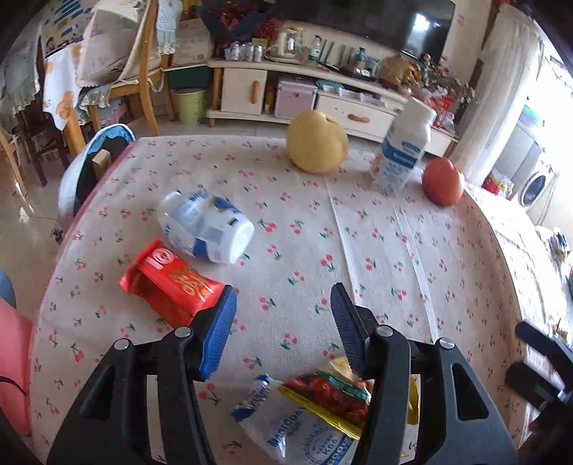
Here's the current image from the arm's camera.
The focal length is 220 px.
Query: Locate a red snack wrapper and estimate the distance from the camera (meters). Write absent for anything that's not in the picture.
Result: (168, 281), 0.135 metres
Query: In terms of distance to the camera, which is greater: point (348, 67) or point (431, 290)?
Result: The more distant is point (348, 67).
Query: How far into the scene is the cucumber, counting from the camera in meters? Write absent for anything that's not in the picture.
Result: absent
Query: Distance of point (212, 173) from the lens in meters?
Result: It's about 0.250 metres away.
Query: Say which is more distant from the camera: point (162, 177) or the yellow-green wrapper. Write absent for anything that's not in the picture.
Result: My answer is point (162, 177).
